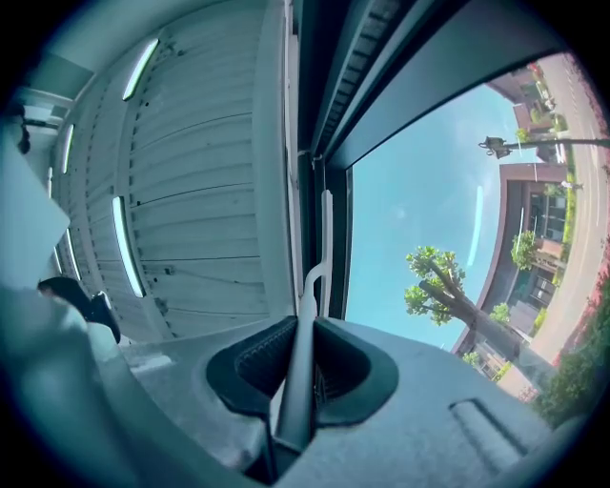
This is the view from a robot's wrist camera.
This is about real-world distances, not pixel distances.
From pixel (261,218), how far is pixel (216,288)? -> 3.2 feet
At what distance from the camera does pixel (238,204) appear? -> 4.0 feet
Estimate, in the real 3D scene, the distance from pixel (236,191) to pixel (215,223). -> 1.2 feet
